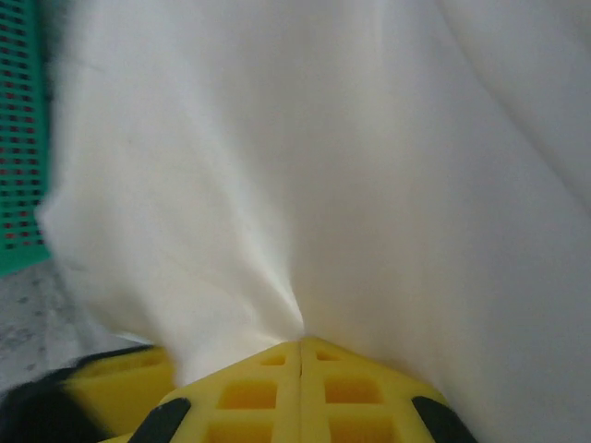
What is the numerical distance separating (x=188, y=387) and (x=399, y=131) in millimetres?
72

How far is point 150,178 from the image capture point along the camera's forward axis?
19.5 centimetres

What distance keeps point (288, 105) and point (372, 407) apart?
3.37 inches

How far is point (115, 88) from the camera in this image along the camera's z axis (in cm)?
23.5

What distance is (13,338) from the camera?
57.0 cm

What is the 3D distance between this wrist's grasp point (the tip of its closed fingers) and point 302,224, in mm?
38

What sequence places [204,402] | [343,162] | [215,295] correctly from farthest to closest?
[215,295], [343,162], [204,402]

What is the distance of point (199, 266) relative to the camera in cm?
15.9

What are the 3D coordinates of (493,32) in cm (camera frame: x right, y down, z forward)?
(3.9, -3.8, 7.1)

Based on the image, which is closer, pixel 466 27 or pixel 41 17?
pixel 466 27

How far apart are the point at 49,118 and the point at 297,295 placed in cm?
39.8

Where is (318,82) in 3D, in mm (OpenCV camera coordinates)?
(6, -40, 103)

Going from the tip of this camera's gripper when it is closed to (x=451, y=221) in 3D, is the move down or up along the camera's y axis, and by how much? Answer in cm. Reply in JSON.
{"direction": "up", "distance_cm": 3.6}

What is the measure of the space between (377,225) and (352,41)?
49mm

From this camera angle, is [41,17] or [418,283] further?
[41,17]

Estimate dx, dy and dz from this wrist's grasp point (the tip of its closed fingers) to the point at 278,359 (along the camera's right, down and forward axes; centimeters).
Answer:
(-0.5, -0.4, -1.2)

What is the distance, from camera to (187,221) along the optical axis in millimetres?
165

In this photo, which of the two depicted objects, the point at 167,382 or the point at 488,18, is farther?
the point at 167,382

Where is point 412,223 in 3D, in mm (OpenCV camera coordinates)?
(27, 0, 83)

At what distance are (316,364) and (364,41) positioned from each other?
0.080 meters

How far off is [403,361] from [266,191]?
6.7 cm

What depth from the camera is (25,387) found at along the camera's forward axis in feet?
0.584

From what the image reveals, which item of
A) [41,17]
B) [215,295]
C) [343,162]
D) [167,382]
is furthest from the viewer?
[41,17]

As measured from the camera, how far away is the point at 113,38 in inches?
9.17

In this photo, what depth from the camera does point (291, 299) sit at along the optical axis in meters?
0.112

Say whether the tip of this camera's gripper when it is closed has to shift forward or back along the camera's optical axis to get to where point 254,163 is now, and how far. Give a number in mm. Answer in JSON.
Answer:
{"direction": "forward", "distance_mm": 33}

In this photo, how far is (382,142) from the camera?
0.292ft
